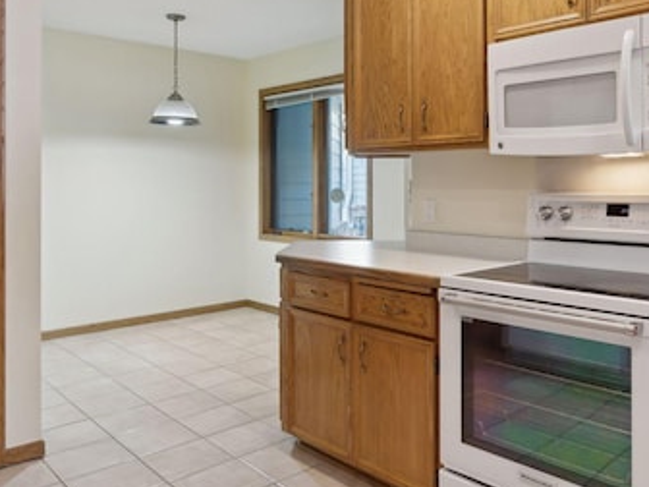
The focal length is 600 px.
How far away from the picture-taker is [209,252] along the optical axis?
5.63m

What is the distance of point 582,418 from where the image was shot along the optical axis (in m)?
1.77

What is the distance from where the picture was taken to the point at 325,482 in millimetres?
2606

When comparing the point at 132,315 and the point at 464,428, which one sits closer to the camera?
the point at 464,428

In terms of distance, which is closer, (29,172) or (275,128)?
(29,172)

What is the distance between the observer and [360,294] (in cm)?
242

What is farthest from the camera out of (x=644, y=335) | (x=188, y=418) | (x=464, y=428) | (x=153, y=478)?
(x=188, y=418)

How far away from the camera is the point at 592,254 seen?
220cm

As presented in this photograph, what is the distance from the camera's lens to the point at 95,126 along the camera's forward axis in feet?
16.2

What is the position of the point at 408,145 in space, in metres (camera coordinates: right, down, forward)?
(0.37, -0.43, 2.57)

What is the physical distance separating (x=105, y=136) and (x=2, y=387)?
264cm

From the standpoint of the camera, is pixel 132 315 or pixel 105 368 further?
pixel 132 315

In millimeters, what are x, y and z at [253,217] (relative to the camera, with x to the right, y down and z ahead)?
(-637, -258, 5744)

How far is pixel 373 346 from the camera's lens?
238 centimetres

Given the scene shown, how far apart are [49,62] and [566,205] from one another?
404 cm

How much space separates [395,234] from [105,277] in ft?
8.01

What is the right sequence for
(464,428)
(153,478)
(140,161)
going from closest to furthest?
(464,428) < (153,478) < (140,161)

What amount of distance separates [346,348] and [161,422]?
133 centimetres

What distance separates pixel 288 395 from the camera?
287 cm

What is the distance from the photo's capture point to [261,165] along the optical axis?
5598mm

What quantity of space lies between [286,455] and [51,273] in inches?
114

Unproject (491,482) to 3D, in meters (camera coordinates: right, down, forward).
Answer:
(0.55, 0.77, 1.97)

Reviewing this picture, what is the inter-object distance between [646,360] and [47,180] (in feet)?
14.5
